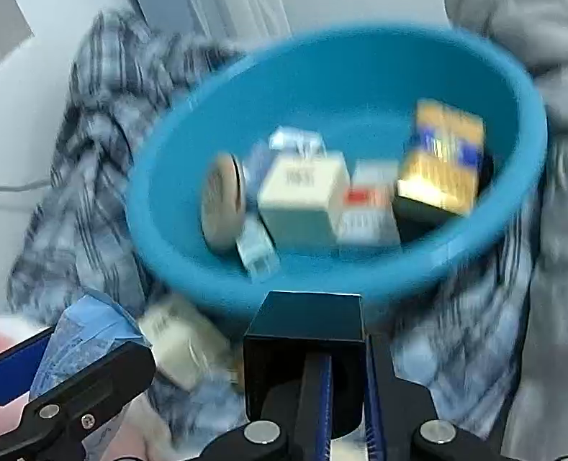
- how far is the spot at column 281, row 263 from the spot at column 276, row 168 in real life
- Approx. 0.081 metres
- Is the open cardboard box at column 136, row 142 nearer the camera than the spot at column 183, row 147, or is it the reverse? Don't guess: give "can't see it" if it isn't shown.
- can't see it
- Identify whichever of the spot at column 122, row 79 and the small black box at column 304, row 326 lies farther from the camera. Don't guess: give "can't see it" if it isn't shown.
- The spot at column 122, row 79
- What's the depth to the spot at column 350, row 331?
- Approx. 0.114 metres
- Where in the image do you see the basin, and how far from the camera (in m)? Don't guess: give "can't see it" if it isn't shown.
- column 522, row 139, 0.259 metres
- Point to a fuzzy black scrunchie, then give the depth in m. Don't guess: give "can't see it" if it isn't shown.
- can't see it
